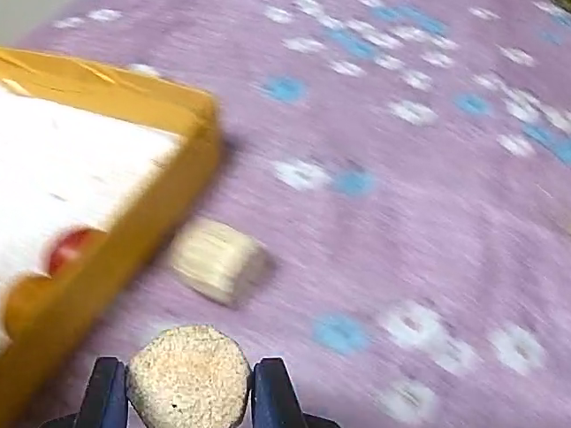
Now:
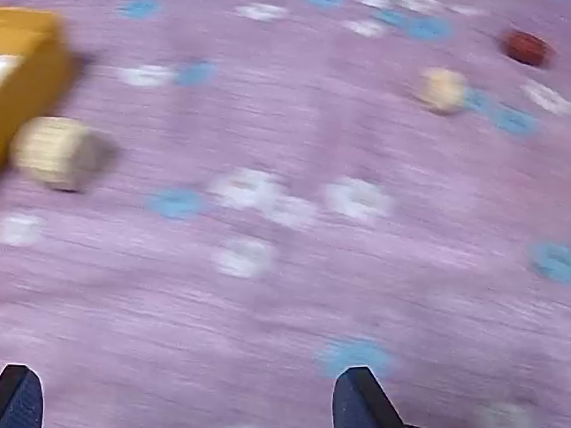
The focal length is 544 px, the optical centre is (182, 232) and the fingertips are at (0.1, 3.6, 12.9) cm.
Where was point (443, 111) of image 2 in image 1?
out of view
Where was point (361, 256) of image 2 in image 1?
[518, 410]
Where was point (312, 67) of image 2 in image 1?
[469, 188]
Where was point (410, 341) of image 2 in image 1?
out of view
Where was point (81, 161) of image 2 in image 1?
[246, 277]
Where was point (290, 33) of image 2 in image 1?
[443, 142]
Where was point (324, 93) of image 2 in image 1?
[484, 221]
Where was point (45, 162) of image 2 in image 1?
[211, 276]
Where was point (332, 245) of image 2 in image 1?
[492, 397]
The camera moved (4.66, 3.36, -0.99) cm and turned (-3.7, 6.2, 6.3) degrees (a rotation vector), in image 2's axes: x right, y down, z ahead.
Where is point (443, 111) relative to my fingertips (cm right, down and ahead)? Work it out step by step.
Match in image 1: out of view, so can't triangulate
Depth by eye ≈ 23.5 cm
Right of the camera ≈ 12.5 cm
Down from the camera ≈ -5.8 cm
Offset = (right, down, depth) − fingertips = (12.5, -5.8, 23.5) − (0.1, 3.6, 12.9) = (12.4, -9.4, 10.6) cm
Would closing now pinch that exact spot? no
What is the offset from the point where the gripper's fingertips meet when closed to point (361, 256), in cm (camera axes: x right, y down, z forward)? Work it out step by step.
Match in image 1: (518, 410)
Lens distortion: too large to triangulate
Depth by eye ≈ 19.6 cm
Right of the camera ≈ 6.7 cm
Down from the camera ≈ 0.9 cm
Offset = (right, down, depth) − fingertips = (6.7, 0.9, 19.6) − (0.1, 3.6, 12.9) = (6.6, -2.7, 6.7) cm
Would closing now pinch that exact spot? no
